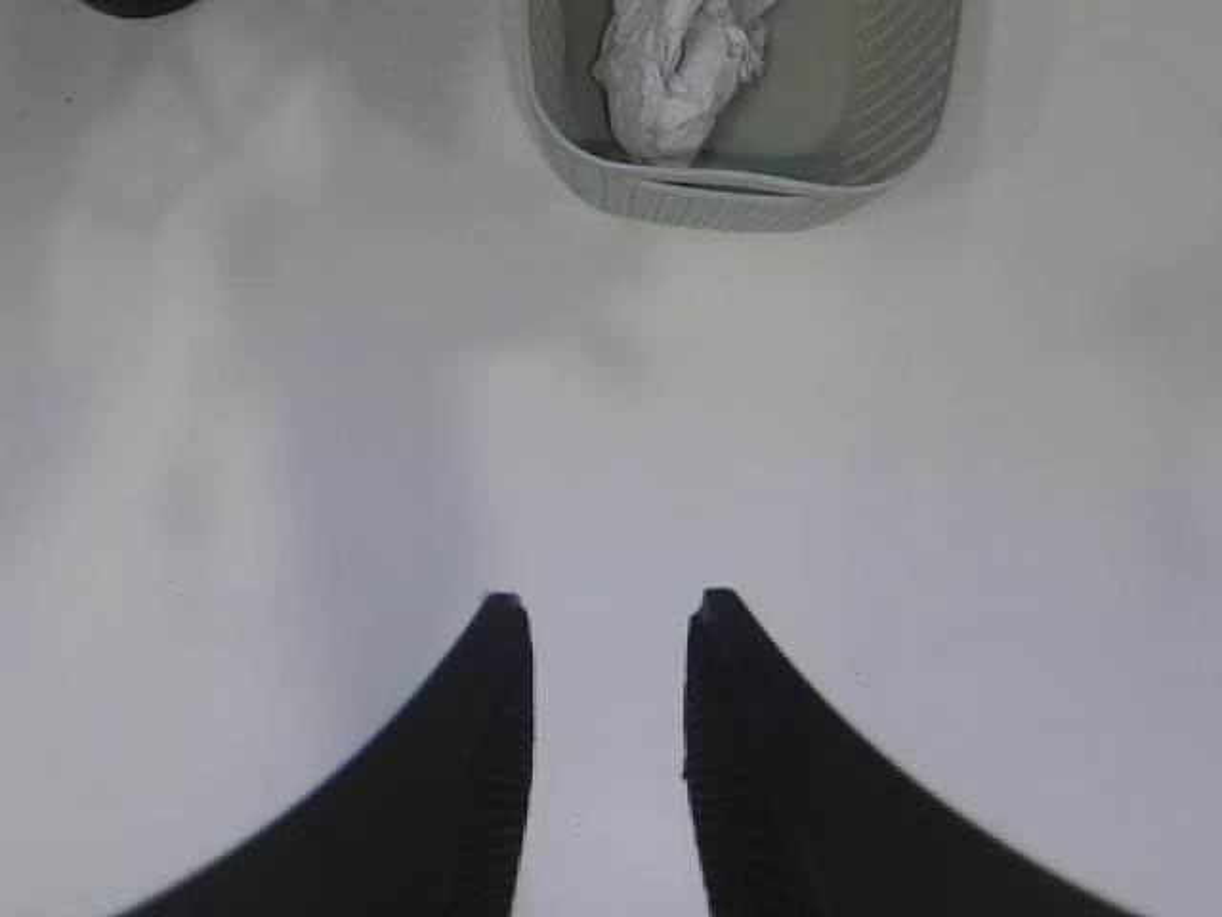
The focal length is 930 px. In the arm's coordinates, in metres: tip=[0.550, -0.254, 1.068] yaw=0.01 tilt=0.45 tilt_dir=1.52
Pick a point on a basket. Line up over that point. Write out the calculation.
Basket: at (659, 186)
Spot straight below the gripper: (574, 498)
Offset right in the image ≈ 0.030 m
Offset up in the image ≈ 0.115 m
Image right, in the arm's axes = (cos(yaw), sin(yaw)) = (cos(0.01), sin(0.01)) = (1.000, 0.010)
Image up, in the arm's axes = (-sin(yaw), cos(yaw)) = (-0.010, 1.000)
Move = offset right × image right + offset up × image up = 0.030 × (1.000, 0.010) + 0.115 × (-0.010, 1.000) = (0.029, 0.115) m
Target = tip + move = (0.550, -0.254) + (0.029, 0.115) = (0.579, -0.139) m
Length of the move = √(0.029² + 0.115²) = 0.119 m
Lined up already (within 0.02 m)? 0.119 ≥ 0.02, so no
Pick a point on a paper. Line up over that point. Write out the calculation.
Paper: at (674, 65)
Spot straight below the gripper: (574, 498)
Offset right in the image ≈ 0.042 m
Offset up in the image ≈ 0.175 m
Image right, in the arm's axes = (cos(yaw), sin(yaw)) = (cos(0.01), sin(0.01)) = (1.000, 0.010)
Image up, in the arm's axes = (-sin(yaw), cos(yaw)) = (-0.010, 1.000)
Move = offset right × image right + offset up × image up = 0.042 × (1.000, 0.010) + 0.175 × (-0.010, 1.000) = (0.040, 0.175) m
Target = tip + move = (0.550, -0.254) + (0.040, 0.175) = (0.590, -0.079) m
Length of the move = √(0.040² + 0.175²) = 0.180 m
Lined up already (within 0.02 m)? 0.180 ≥ 0.02, so no
